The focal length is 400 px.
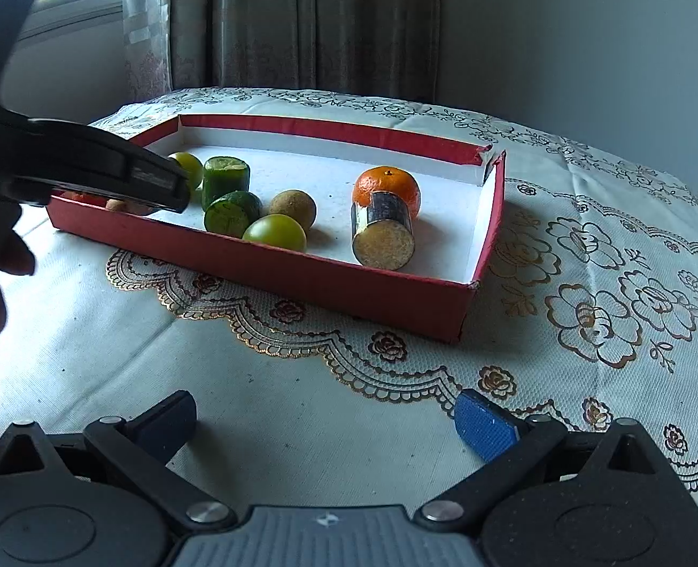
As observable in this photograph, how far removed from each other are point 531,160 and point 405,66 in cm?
90.2

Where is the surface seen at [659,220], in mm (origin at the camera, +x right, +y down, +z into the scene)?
(322, -68, 318)

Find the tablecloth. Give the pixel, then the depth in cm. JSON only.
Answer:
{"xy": [276, 370], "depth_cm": 16.8}

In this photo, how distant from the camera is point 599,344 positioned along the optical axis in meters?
0.183

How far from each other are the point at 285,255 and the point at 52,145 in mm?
111

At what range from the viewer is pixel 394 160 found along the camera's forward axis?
328 millimetres

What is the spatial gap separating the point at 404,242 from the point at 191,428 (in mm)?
139

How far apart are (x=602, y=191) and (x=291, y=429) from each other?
0.384m

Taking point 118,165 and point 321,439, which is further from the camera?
point 321,439

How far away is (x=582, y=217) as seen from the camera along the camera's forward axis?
0.980 ft

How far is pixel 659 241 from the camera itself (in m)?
0.284

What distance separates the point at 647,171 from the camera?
0.456m

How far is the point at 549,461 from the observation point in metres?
0.073

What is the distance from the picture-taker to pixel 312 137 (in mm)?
343

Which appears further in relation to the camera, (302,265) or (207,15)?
(207,15)

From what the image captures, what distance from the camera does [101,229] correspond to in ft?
0.740

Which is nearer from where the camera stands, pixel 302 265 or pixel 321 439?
pixel 321 439

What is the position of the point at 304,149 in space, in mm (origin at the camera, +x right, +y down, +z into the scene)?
(-39, -122, 348)
